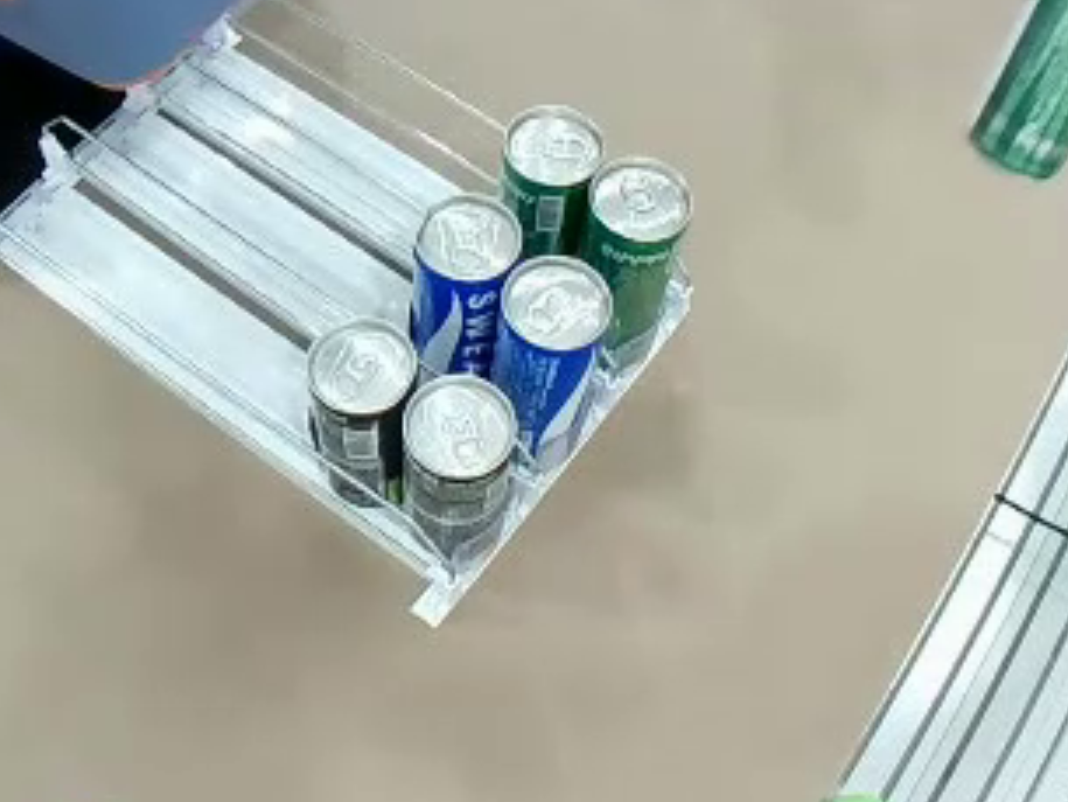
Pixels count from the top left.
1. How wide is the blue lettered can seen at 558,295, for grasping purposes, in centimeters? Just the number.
4.7
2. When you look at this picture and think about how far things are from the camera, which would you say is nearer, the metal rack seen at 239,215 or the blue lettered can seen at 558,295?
blue lettered can
